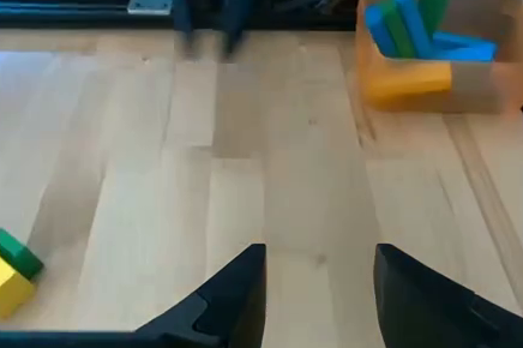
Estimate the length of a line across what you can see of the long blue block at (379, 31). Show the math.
Real size ≈ 5.1 cm
Edge pixels: (368, 6), (390, 57)
Size in the image = √((390 - 368)² + (57 - 6)²) = 56 px
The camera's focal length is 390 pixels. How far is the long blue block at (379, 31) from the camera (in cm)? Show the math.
Depth = focal length × real size / size in the image = 390 × 5.1 / 56 = 35.5 cm
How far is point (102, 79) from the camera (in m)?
0.415
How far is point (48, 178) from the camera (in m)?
0.339
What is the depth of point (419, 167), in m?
0.363
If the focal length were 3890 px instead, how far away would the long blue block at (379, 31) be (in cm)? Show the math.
Depth = focal length × real size / size in the image = 3890 × 5.1 / 56 = 354.3 cm
